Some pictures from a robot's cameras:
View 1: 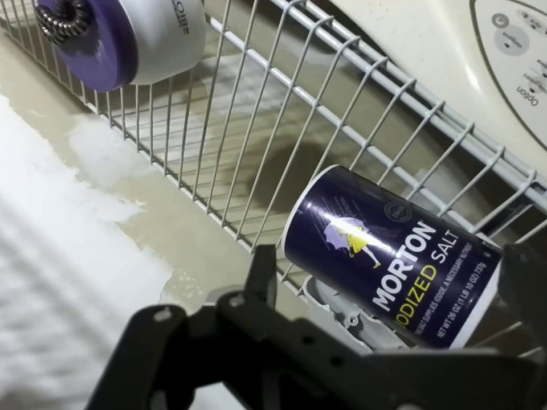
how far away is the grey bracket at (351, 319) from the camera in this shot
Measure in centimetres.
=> 40.8 cm or so.
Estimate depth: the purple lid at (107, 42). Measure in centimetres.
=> Around 31.0 cm.
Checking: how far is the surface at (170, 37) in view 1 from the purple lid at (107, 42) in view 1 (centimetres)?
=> Roughly 4.6 cm.
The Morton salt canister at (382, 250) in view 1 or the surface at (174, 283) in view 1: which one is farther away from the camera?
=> The surface at (174, 283) in view 1 is the farther one.
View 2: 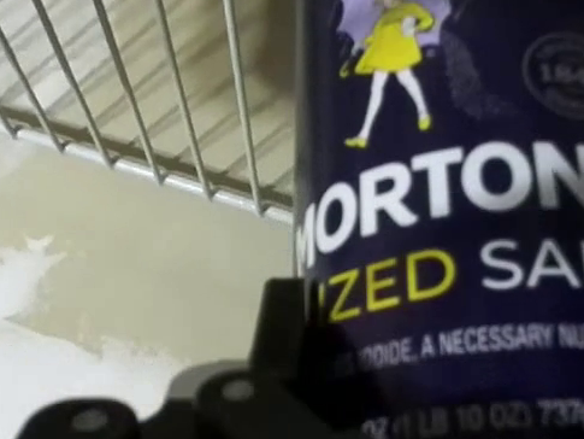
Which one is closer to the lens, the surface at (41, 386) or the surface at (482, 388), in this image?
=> It's the surface at (482, 388).
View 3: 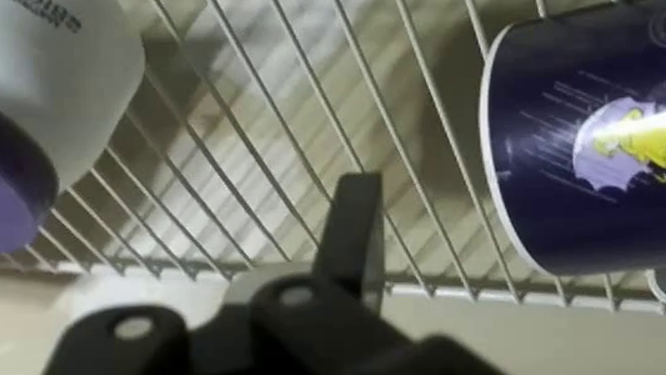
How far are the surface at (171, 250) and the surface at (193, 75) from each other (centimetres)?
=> Around 19.0 cm, point to point.
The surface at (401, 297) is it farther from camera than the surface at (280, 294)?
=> yes
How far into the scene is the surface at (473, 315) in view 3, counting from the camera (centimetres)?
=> 51.4 cm from the camera.
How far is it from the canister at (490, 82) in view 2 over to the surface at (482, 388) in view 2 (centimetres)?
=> It comes to 5.3 cm.
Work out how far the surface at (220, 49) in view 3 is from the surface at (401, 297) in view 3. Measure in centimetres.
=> Roughly 21.5 cm.
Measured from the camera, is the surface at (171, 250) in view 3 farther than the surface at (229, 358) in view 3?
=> yes
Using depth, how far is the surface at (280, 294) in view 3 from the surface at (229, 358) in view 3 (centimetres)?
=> Straight line: 1.0 cm.
